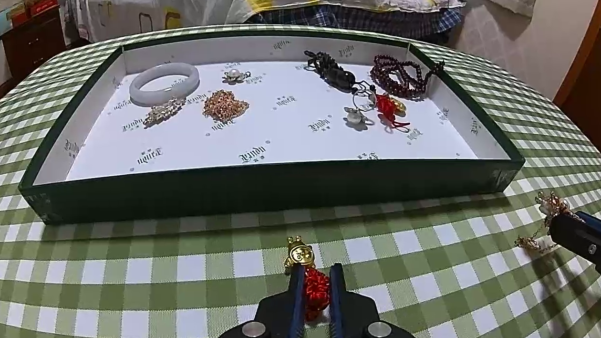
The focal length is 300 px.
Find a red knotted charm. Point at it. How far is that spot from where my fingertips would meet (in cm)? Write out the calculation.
Where the fingertips would meet: pixel (317, 277), depth ≈ 13.1 cm
Red knotted charm: pixel (316, 280), depth ≈ 12.8 cm
Ahead = object depth - fingertip depth = 12.8 - 13.1 = -0.3 cm
Right of the fingertips ≈ -0.1 cm
Down from the fingertips ≈ 0.1 cm
Distance = √(ahead² + right² + down²) = √((-0.3)² + (-0.1)² + 0.1²) = 0.3 cm
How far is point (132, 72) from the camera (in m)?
0.25
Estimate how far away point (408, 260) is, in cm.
15.3
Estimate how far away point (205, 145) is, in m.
0.19
